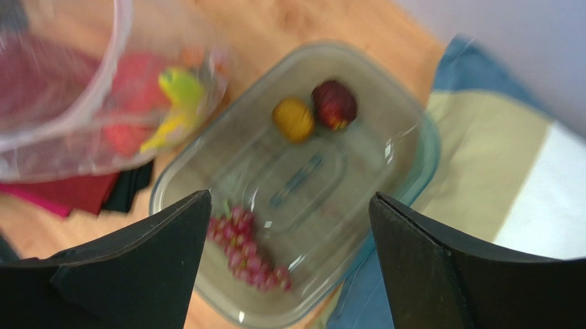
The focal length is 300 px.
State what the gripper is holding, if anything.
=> Nothing; the jaws are open
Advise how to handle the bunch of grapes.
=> Grip it lightly and lift slowly so the grapes aren't crushed or pulled off.
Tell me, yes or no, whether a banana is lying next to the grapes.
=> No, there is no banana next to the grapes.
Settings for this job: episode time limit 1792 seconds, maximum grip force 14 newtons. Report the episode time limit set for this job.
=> The episode time limit is 1792 seconds.
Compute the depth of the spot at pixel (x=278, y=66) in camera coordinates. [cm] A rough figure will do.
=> 40cm
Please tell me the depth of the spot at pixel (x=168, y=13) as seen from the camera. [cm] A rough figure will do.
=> 50cm
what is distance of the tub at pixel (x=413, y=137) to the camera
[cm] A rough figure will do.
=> 41cm
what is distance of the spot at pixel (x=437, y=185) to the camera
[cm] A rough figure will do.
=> 35cm
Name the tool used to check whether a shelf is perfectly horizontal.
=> A spirit level
